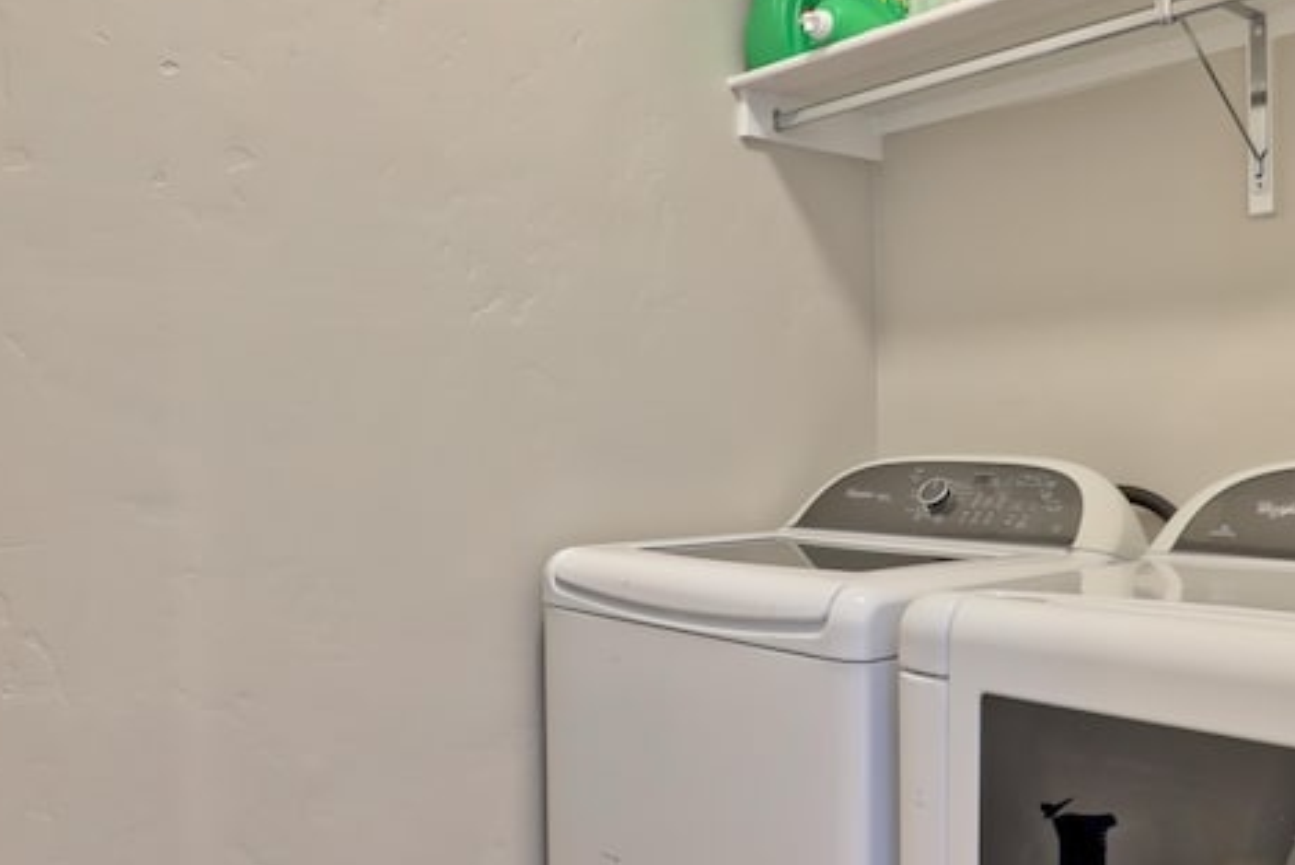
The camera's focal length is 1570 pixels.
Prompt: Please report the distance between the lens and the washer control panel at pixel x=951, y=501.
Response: The washer control panel at pixel x=951, y=501 sits 2.53 m from the camera.

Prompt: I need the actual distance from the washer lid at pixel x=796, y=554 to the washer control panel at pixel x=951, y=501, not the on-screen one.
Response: distance from the washer lid at pixel x=796, y=554 to the washer control panel at pixel x=951, y=501 is roughly 0.33 m

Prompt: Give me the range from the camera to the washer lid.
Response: The washer lid has a depth from the camera of 2.35 m.

